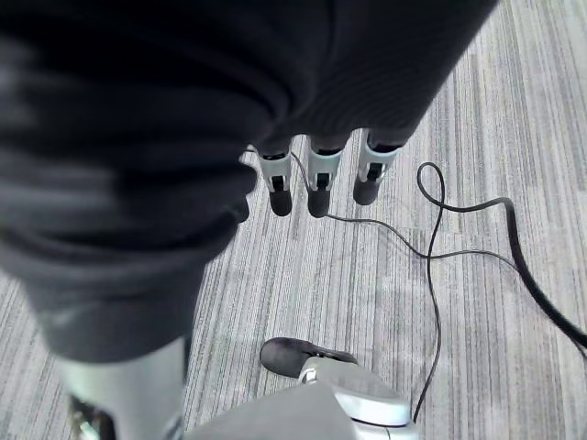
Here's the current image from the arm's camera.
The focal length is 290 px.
Is the distance from the camera to the spot at pixel (x=526, y=74) greater than the distance to the spot at pixel (x=208, y=345)? Format: JSON Answer: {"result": true}
Is the distance from the camera to the spot at pixel (x=280, y=89) greater than the distance to the spot at pixel (x=27, y=350)? Format: JSON Answer: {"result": false}
Is the distance from the camera to the spot at pixel (x=125, y=358) greater than the distance to the spot at pixel (x=415, y=364)? Format: JSON Answer: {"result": false}
Between the spot at pixel (x=327, y=295) and the spot at pixel (x=415, y=364), what's the distance? I need it in cm. Format: JSON Answer: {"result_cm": 21.9}
How much distance separates the camera from the spot at pixel (x=327, y=295)? I need it in cm. Format: JSON Answer: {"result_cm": 63.8}
